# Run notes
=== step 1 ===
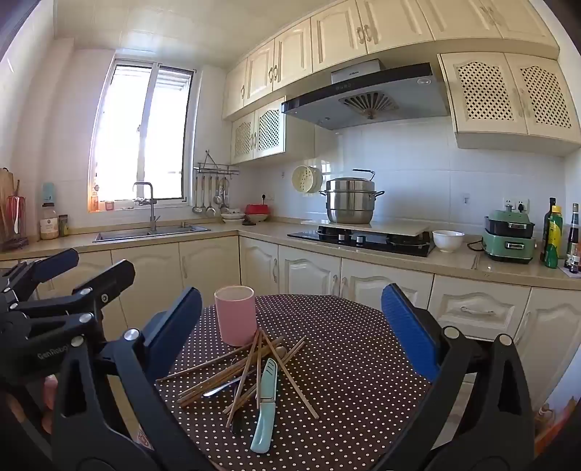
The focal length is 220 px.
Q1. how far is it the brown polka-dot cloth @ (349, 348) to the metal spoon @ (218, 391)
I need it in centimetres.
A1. 26.4 centimetres

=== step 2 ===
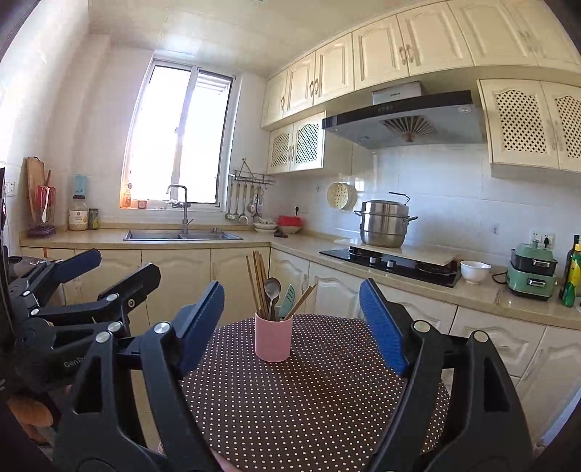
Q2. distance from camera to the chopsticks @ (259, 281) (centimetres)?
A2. 49.3 centimetres

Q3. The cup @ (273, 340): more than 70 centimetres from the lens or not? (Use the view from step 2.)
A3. no

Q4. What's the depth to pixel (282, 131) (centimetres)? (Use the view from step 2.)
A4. 191.6 centimetres

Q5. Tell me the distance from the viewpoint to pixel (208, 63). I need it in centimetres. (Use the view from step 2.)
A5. 161.7 centimetres

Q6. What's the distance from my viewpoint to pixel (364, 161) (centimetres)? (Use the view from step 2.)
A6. 160.1 centimetres

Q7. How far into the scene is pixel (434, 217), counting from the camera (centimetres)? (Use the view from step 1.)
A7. 111.2 centimetres

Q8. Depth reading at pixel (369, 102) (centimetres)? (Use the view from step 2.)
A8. 122.9 centimetres

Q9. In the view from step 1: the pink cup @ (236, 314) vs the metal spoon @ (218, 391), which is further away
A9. the pink cup

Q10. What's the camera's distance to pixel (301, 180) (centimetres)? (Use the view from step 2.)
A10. 217.3 centimetres

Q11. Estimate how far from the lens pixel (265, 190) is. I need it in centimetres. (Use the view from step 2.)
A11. 211.5 centimetres

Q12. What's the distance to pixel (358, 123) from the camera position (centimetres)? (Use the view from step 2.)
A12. 109.3 centimetres

